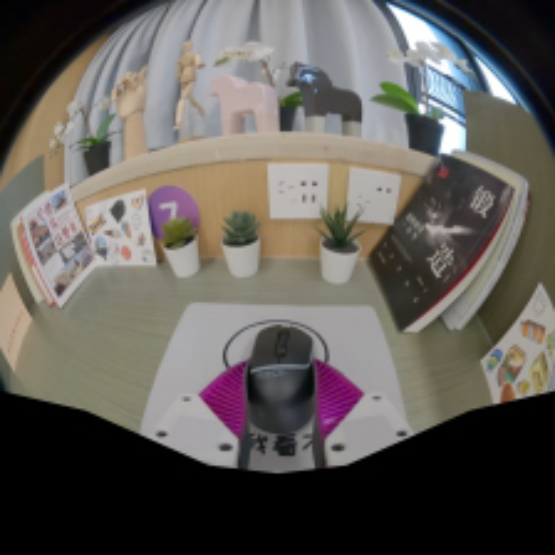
1. What's the camera's distance to pixel <196, 380> in inches? Format: JSON
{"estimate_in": 8}
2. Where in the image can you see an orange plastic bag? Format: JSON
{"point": null}
3. Work out how far the grey desk at pixel <100, 348> is from the camera's viewpoint. (Unit: inches) Format: JSON
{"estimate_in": 8}
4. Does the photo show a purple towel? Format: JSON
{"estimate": false}
5. Where in the image do you see a mouse, and how far from the camera (in inches)? Format: JSON
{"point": [278, 367], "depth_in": 5}
6. Is there a shelf in view? Format: JSON
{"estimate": true}
